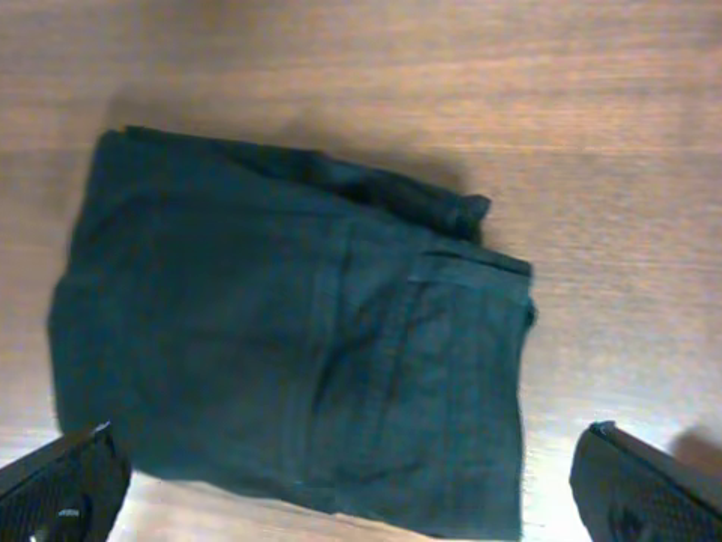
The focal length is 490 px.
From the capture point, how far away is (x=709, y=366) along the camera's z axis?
312 mm

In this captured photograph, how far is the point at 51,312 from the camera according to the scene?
339mm

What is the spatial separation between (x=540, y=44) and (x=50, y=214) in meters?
0.408

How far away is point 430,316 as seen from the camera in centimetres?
26.3

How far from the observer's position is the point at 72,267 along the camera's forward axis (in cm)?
33.2

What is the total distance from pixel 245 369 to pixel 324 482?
3.00 inches

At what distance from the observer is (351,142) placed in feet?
1.170

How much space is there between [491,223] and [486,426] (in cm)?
14.1

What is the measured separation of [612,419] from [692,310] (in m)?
0.086

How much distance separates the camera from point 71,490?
0.253 ft

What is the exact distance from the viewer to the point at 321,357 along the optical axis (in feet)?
0.883

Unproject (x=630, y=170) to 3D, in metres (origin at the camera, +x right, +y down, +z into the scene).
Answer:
(0.177, -0.066, 0.322)

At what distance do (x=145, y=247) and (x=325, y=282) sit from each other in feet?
0.417

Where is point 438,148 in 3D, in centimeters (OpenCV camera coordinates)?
(5.4, -8.6, 34.5)

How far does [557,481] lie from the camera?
0.329 m

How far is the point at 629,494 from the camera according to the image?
7.9 centimetres

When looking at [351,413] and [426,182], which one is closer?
[351,413]

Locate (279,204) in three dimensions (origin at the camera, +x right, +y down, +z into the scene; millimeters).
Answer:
(-48, -39, 286)

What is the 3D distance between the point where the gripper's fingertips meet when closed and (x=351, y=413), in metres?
0.175

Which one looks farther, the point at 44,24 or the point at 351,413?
the point at 44,24

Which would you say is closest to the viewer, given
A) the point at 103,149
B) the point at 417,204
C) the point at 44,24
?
the point at 417,204

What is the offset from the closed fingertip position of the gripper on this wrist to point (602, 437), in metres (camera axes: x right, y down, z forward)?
(0.046, -0.005, -0.007)

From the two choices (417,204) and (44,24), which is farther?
(44,24)

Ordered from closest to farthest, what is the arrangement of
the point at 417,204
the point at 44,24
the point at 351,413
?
the point at 351,413 → the point at 417,204 → the point at 44,24

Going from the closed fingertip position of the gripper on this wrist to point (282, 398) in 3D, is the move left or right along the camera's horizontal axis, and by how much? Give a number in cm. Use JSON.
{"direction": "left", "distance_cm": 4.2}

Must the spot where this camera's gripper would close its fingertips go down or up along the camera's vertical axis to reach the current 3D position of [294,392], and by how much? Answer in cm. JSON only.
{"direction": "down", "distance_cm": 3.3}

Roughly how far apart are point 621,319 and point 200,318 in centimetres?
26.9
